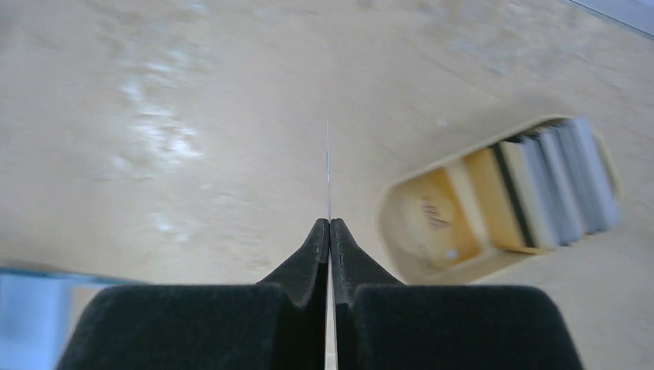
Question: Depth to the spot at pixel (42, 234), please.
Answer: The spot at pixel (42, 234) sits about 0.337 m away.

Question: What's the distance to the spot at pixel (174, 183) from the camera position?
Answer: 0.325 m or so.

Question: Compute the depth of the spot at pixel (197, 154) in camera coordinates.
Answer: Somewhere near 0.323 m.

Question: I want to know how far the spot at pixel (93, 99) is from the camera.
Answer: The depth is 0.329 m.

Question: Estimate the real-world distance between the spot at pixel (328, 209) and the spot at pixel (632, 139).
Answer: Looks like 0.278 m.

